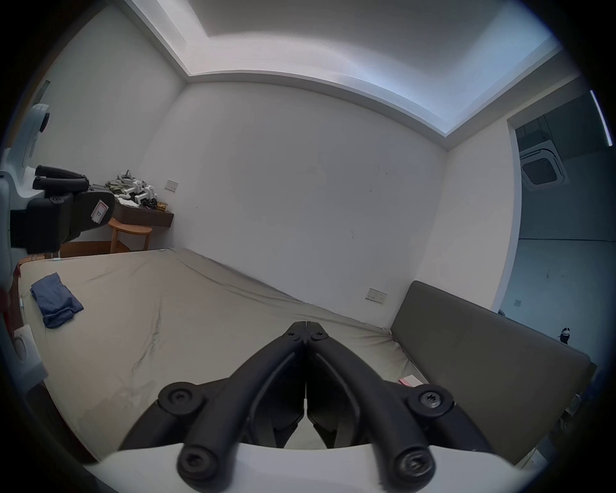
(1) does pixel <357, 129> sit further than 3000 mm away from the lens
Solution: no
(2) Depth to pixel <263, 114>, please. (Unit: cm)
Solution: about 138.5 cm
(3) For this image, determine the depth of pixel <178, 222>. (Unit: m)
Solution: about 1.460 m
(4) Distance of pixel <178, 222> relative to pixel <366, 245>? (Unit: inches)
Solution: about 68.2 in
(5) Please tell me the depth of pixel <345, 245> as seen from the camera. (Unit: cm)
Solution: about 141.5 cm
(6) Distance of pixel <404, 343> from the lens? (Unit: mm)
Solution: about 1106 mm
